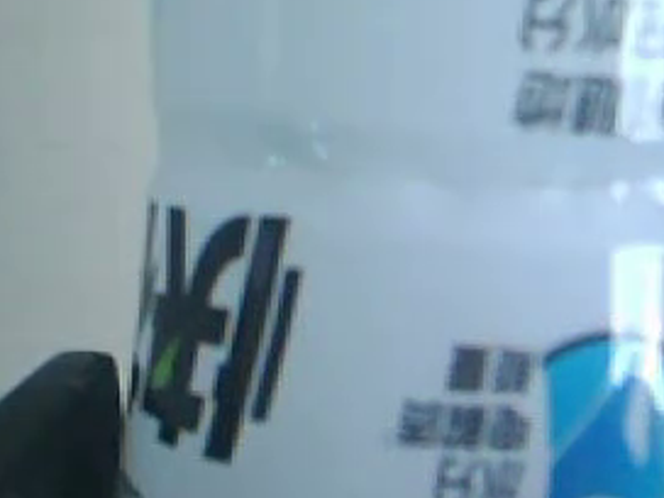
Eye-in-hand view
Seen from the camera, point 81,472 lies at a depth of 109 mm.
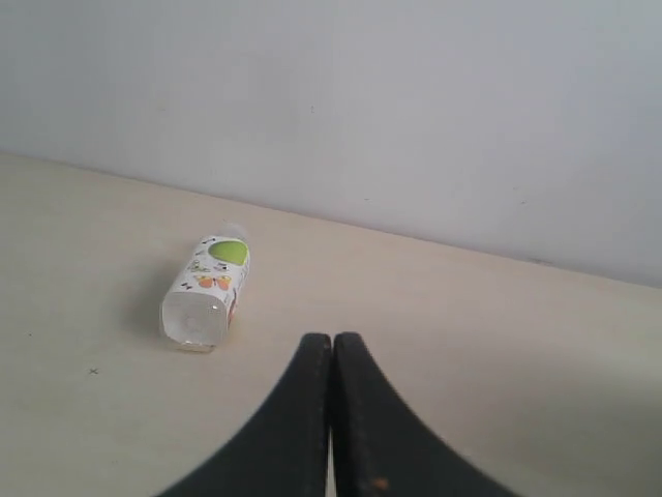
Seen from the camera, point 230,92 lies at a depth of 721 mm.
